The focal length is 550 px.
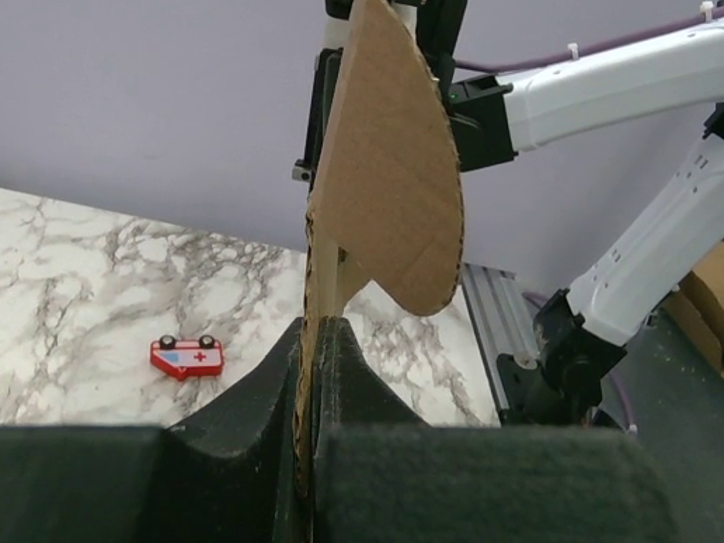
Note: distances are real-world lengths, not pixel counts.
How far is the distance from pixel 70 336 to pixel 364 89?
1.763ft

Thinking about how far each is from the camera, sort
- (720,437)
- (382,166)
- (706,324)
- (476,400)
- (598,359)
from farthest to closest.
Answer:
(706,324)
(720,437)
(476,400)
(598,359)
(382,166)

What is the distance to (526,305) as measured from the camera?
82.9 cm

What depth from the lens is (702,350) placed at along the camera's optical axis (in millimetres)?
819

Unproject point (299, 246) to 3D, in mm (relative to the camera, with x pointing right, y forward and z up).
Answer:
(-96, 844, 39)

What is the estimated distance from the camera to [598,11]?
0.656 metres

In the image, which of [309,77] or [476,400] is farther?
[309,77]

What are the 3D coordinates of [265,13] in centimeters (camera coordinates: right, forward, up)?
(-11.8, 66.5, 31.8)

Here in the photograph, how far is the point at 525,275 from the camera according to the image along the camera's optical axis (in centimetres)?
88.9

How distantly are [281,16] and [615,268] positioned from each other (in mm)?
481

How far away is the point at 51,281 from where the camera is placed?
605mm

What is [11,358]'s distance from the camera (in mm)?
506

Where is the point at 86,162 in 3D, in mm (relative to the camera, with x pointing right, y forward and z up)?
(-394, 767, 156)

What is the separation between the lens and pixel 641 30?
66.7cm

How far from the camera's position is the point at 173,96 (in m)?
0.717

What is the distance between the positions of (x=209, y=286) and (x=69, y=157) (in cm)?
30.5

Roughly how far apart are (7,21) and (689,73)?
0.750m

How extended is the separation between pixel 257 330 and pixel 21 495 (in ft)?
1.995

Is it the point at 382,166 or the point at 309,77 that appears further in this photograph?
the point at 309,77

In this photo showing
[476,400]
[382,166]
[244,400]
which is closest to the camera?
[244,400]

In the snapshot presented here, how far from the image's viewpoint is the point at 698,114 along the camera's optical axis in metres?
0.737

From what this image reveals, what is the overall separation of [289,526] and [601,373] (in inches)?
21.01

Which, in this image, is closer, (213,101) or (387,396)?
(387,396)
